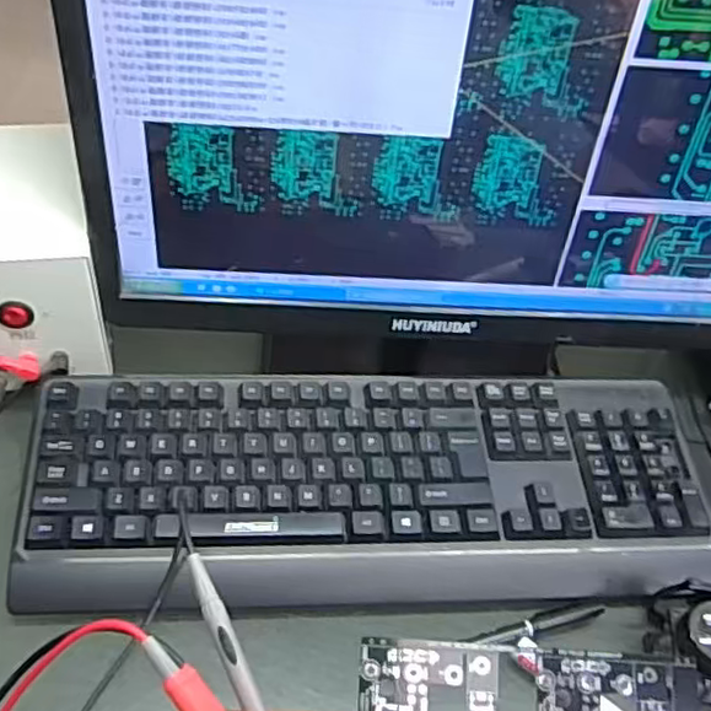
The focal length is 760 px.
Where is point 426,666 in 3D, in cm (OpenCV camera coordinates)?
(3.3, 14.6, 34.4)

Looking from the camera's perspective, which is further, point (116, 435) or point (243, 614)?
point (116, 435)

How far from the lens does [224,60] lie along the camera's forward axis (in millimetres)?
423

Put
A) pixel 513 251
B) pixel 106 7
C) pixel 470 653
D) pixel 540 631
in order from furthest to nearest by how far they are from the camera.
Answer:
pixel 513 251
pixel 540 631
pixel 106 7
pixel 470 653

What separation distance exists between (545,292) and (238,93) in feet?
0.750

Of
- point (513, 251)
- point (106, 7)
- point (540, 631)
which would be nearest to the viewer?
point (106, 7)

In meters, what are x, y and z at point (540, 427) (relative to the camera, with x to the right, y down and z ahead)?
(0.124, 0.051, 0.517)

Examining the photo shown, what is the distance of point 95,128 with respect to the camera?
0.440m

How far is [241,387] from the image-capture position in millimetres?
507

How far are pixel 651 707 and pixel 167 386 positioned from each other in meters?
0.338

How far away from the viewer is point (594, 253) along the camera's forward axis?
1.648 feet

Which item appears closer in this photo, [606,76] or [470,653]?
[470,653]

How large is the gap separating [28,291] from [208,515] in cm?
18.0

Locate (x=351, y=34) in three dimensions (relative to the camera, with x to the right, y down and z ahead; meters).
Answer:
(-0.003, -0.164, 0.423)

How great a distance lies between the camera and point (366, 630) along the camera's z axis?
43.6cm

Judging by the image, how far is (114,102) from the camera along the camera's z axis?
0.432 m

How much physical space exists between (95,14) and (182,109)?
60mm

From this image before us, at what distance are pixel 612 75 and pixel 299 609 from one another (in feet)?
1.137

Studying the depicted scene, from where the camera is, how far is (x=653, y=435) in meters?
0.523

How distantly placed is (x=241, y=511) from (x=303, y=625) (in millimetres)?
77

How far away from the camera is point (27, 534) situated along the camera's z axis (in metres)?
0.424

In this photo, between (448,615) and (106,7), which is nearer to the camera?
(106,7)

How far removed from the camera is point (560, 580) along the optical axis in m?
0.460
